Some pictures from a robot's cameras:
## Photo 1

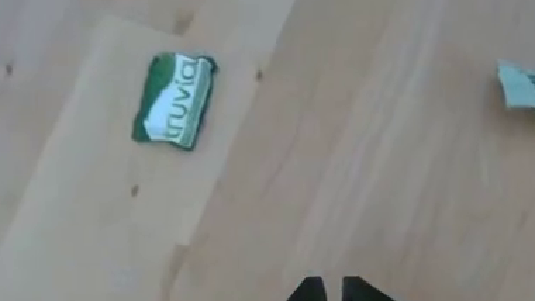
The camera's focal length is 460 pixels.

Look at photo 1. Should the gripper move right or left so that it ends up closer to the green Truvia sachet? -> left
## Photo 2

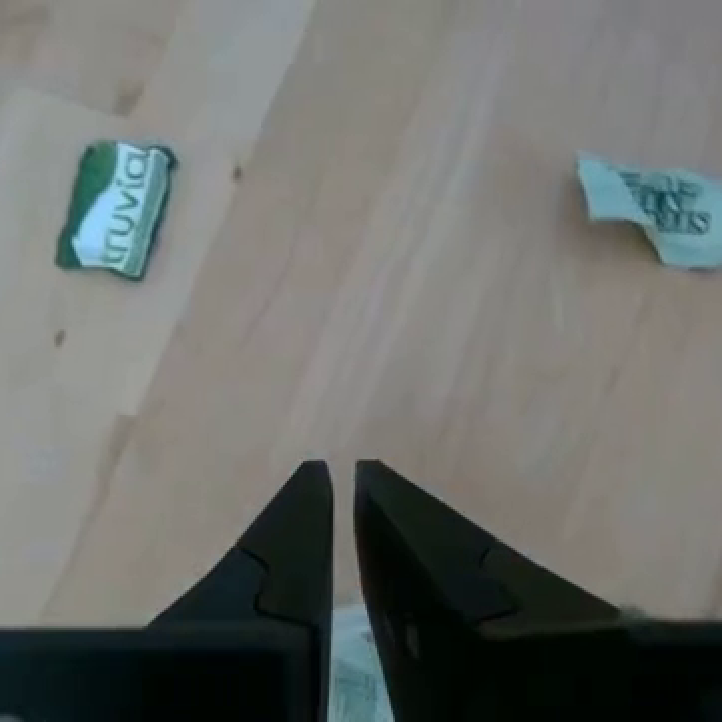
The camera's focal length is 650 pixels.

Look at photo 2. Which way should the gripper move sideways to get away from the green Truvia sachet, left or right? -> right
